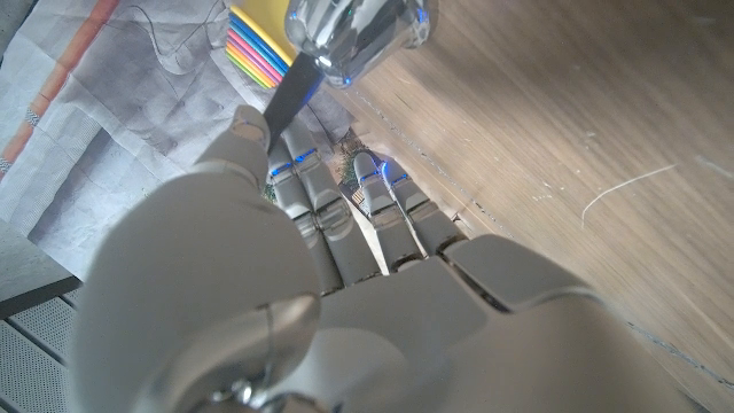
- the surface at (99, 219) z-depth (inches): 27.8
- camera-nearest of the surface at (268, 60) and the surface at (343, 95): surface at (268, 60)
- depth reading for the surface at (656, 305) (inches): 8.0
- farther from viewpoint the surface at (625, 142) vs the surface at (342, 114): surface at (342, 114)
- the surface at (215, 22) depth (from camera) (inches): 24.6
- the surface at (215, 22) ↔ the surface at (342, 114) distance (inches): 14.5
